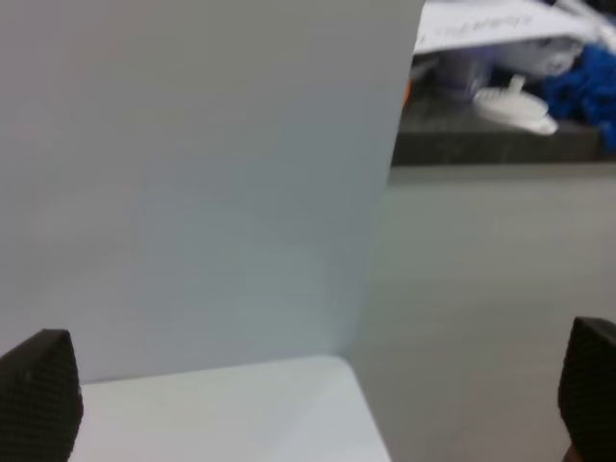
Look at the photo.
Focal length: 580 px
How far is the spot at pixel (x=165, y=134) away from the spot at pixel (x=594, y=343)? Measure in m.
0.399 m.
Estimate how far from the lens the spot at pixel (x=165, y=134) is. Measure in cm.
46.0 cm.
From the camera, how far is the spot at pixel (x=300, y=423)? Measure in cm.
62.1 cm.
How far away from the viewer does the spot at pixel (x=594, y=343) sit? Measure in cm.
11.0 cm.
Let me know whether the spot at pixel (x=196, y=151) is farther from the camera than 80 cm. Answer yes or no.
No.
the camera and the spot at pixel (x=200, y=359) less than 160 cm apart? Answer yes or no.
Yes.
